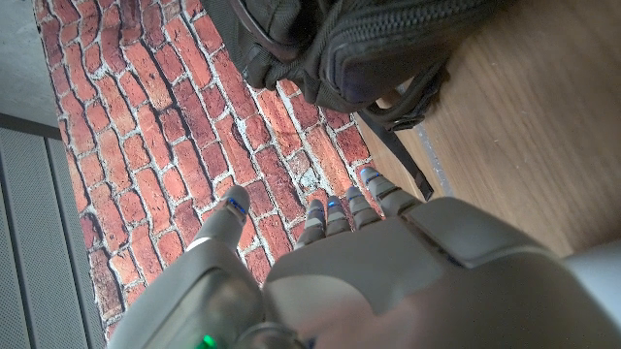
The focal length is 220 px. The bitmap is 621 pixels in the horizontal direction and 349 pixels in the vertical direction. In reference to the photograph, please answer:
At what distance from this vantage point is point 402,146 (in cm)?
33.3

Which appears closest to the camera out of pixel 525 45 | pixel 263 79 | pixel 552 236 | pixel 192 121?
pixel 525 45

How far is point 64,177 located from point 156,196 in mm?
1244

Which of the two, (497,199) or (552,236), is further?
(497,199)

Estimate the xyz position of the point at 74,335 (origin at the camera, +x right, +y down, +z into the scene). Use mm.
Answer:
(-1187, 737, 1111)

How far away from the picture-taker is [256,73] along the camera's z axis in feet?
0.736

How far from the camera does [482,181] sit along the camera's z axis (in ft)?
0.642

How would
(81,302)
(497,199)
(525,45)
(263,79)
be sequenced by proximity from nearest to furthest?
(525,45), (497,199), (263,79), (81,302)

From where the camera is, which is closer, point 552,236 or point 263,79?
point 552,236

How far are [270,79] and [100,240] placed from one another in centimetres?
71.3

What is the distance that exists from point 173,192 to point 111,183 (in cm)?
19.5

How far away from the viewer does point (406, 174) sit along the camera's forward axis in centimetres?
36.7

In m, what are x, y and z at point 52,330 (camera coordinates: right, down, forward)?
(-1.225, 0.670, 1.051)

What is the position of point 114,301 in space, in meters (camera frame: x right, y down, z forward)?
(-0.523, 0.307, 0.592)

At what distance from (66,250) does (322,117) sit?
1.592 meters

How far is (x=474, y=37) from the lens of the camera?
15.0 centimetres

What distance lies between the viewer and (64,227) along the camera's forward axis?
122.6cm

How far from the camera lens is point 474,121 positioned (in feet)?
0.587

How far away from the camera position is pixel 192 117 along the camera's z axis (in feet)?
2.030

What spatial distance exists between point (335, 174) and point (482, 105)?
401mm

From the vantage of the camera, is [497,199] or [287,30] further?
[497,199]

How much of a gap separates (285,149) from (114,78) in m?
0.554

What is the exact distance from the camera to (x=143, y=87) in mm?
633
